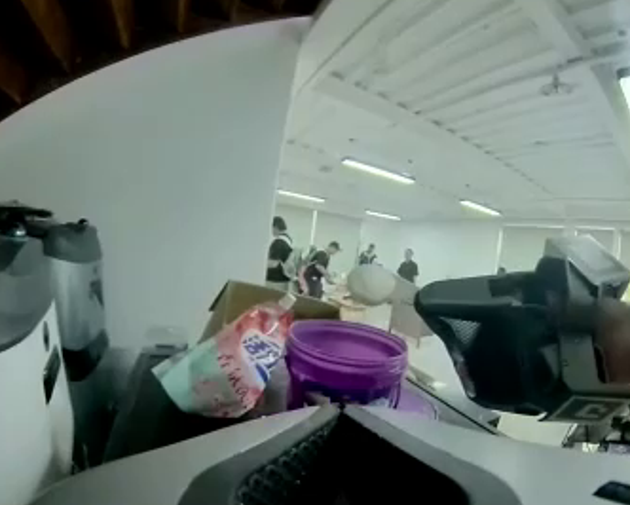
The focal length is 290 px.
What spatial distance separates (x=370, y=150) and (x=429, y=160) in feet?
2.744

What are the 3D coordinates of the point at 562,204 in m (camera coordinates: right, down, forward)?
(4.136, -0.861, 3.840)

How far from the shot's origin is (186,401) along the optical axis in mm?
372

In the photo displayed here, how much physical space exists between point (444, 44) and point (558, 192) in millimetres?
3812

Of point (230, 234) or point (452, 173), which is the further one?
point (452, 173)

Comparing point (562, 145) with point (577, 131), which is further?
point (562, 145)

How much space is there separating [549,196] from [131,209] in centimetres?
546.7

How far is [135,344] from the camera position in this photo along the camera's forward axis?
132.0cm

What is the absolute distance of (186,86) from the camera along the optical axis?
1317mm

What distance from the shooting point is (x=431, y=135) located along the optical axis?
283.7 centimetres

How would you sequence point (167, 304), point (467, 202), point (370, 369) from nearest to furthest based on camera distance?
point (370, 369) < point (167, 304) < point (467, 202)

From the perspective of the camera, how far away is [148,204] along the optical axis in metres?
1.307

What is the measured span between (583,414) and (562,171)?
172.26 inches

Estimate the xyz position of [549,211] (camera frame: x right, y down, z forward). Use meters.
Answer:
(4.129, -0.767, 4.163)

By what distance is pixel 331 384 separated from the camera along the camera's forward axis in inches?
12.13

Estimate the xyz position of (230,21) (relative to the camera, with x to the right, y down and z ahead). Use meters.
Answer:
(-0.463, -1.224, 1.284)

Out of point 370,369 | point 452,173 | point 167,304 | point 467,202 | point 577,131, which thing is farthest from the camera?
point 467,202

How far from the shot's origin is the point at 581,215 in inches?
149.15

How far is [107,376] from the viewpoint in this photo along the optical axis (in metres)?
1.096

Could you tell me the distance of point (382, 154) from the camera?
393.3 cm

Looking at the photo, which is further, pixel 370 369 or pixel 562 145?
pixel 562 145

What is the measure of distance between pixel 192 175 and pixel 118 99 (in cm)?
53.2

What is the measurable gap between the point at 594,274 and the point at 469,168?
4.161 meters
